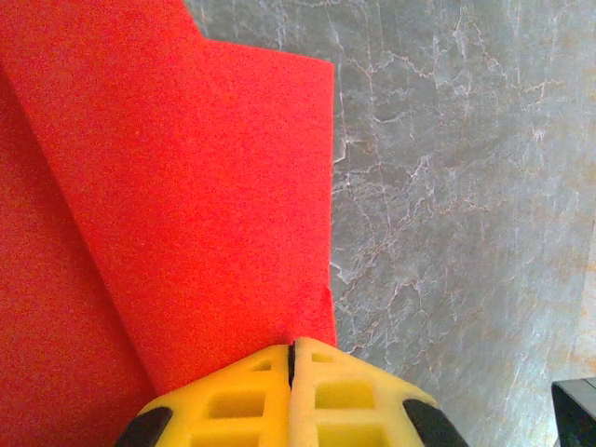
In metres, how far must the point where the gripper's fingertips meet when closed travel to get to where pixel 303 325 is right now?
0.009

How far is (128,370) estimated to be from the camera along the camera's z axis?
6.6cm

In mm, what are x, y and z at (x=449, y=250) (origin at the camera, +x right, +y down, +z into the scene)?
(69, 12, 162)

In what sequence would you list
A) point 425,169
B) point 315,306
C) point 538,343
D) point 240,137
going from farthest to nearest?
point 538,343
point 425,169
point 315,306
point 240,137

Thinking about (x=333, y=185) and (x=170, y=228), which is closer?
(x=170, y=228)

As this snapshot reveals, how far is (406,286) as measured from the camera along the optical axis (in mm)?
137

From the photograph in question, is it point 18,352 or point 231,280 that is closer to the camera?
point 18,352

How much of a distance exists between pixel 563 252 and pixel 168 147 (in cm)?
41.8

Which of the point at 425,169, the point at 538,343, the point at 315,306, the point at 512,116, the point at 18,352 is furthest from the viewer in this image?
the point at 538,343

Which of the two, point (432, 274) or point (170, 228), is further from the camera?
point (432, 274)

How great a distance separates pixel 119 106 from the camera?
2.33 inches

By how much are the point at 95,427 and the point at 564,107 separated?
1.190ft

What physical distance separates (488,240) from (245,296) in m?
0.164

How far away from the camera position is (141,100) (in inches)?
2.41

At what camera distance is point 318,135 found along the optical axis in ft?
0.304

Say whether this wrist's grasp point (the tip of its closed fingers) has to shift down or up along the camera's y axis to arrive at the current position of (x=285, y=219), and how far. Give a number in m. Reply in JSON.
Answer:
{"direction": "up", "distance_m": 0.036}

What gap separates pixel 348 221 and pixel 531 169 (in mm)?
199

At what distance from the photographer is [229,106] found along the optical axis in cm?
7.3

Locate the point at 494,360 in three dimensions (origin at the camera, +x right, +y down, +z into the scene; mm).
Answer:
(128, 87, 232)

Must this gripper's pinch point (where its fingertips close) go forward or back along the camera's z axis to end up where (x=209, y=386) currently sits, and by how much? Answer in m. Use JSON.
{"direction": "back", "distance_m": 0.024}

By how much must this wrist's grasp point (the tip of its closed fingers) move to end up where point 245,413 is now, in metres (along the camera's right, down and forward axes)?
(-0.011, 0.002, -0.023)

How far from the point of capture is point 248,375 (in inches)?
2.90

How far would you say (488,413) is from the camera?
9.34 inches

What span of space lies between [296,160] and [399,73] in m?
0.056

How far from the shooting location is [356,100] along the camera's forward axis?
104 mm

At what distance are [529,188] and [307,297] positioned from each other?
0.218 metres

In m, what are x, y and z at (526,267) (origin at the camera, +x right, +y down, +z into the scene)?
(0.168, 0.031, 0.262)
